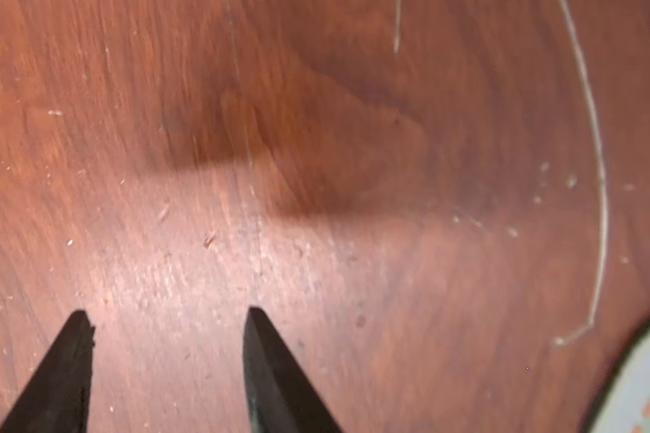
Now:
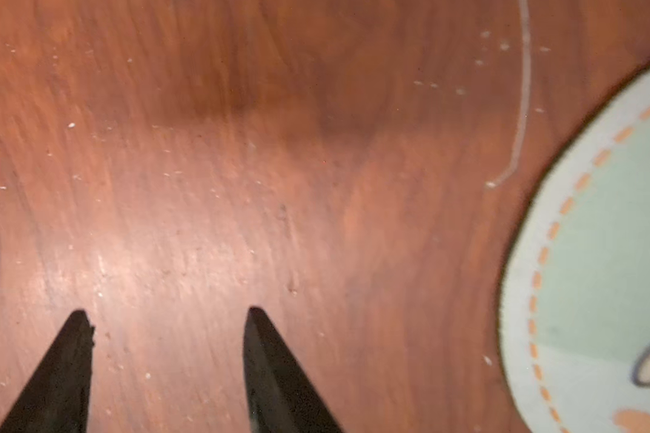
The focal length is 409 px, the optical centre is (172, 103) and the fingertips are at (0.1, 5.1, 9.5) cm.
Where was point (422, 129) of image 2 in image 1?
[464, 272]
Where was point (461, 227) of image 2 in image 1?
[522, 386]
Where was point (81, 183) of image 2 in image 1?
[83, 297]
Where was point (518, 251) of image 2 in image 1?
[601, 424]
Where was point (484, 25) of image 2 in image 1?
[542, 156]
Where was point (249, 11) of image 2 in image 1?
[247, 133]
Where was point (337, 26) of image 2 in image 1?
[351, 152]
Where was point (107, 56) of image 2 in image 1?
[100, 176]
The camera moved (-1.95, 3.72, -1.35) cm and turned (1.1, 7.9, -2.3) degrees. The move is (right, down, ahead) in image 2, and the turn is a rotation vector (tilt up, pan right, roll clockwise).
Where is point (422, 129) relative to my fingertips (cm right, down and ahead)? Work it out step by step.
Same point in image 1: (464, 272)
Lens distortion: small
Without the rotation = (464, 272) rotated by (-1.1, -7.9, 2.3) degrees = (382, 277)
Shift in y = 277 - 129 = 148 px
Pixels from centre = 277 - 103 = 174 px
Depth = (focal length × move down - pixels from centre × move ahead) / shift = (409 × 3.72 - 174 × (-1.35)) / 148 = (1521.48 - (-234.9)) / 148 = 1756.38 / 148 = 11.9 cm
Right of the camera = (x - centre x) × depth / focal length = (422 - 172) × 11.9 / 409 = 7.3 cm
Down from the camera = (y - centre y) × depth / focal length = (129 - 103) × 11.9 / 409 = 0.8 cm
Offset = (right, down, depth) - fingertips = (7.3, 0.8, 11.9) - (0.1, 5.1, 9.5) = (7.2, -4.3, 2.4) cm
Between the fingers? no
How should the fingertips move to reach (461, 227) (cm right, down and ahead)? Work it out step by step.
Same point in image 1: (522, 386)
Lens distortion: small
Without the rotation = (522, 386) rotated by (-1.1, -7.9, 2.3) degrees = (427, 381)
Shift in y = 381 - 227 = 154 px
Pixels from centre = 381 - 103 = 278 px
Depth = (focal length × move down - pixels from centre × move ahead) / shift = (409 × 3.72 - 278 × (-1.35)) / 154 = (1521.48 - (-375.3)) / 154 = 1896.78 / 154 = 12.3 cm
Right of the camera ≈ 8.8 cm
Down from the camera ≈ 3.5 cm
Offset = (right, down, depth) - fingertips = (8.8, 3.5, 12.3) - (0.1, 5.1, 9.5) = (8.7, -1.6, 2.8) cm
Between the fingers? no
